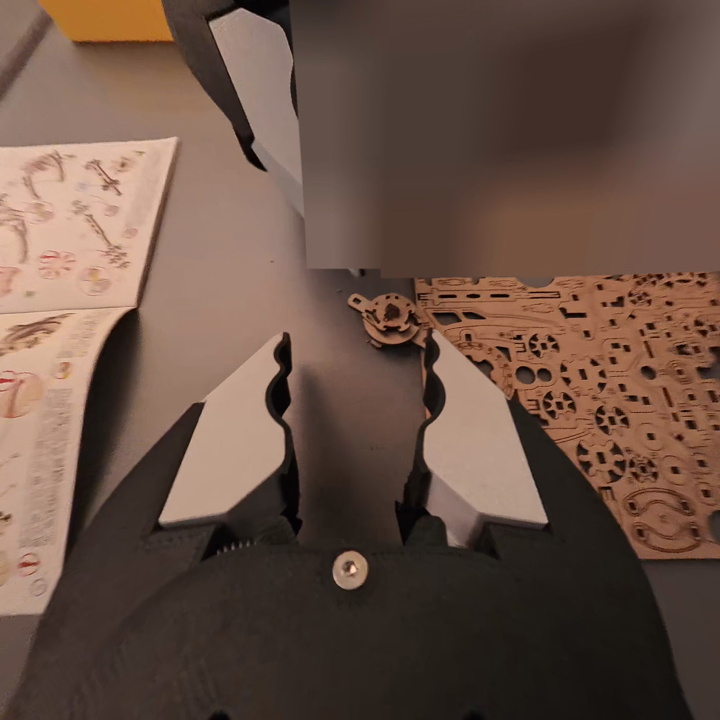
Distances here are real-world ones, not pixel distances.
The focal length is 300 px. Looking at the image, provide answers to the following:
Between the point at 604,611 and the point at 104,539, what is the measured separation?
3.51 inches

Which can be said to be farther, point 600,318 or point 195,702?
point 600,318

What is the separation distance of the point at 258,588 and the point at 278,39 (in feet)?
0.547

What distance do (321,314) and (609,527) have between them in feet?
0.498

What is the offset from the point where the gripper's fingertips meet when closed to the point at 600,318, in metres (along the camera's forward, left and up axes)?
(0.020, -0.138, 0.010)

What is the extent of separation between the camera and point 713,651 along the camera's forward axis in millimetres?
119

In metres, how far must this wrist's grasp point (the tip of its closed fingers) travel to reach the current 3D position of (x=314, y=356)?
0.033

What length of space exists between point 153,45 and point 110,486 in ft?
1.312

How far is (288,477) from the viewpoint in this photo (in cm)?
7.3

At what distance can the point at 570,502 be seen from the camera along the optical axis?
0.210ft

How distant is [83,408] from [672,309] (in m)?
0.318

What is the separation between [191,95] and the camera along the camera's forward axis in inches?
10.25

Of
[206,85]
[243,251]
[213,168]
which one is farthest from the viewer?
[213,168]

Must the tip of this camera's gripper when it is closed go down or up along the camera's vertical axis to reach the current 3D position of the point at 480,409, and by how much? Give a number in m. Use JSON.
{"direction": "down", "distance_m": 0.029}

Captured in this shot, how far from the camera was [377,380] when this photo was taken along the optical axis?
0.537 feet

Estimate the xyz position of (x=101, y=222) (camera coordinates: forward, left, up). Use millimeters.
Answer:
(206, 176, 94)

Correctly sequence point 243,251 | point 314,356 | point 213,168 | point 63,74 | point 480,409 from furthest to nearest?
point 63,74 > point 213,168 > point 243,251 > point 314,356 > point 480,409

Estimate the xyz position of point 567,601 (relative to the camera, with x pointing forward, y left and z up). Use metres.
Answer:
(0.050, -0.034, -0.040)

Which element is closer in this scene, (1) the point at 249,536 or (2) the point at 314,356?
(1) the point at 249,536

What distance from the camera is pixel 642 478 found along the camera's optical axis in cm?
14.1

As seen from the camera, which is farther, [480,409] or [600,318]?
[600,318]

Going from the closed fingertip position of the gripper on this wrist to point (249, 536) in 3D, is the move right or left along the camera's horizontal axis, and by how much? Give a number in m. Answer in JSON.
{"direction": "left", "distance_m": 0.024}

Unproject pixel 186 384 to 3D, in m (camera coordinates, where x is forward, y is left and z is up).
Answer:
(0.164, 0.094, -0.013)

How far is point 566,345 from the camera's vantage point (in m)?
0.167

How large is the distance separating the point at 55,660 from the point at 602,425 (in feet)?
0.644

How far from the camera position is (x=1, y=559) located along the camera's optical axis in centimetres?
13.0

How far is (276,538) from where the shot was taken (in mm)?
58
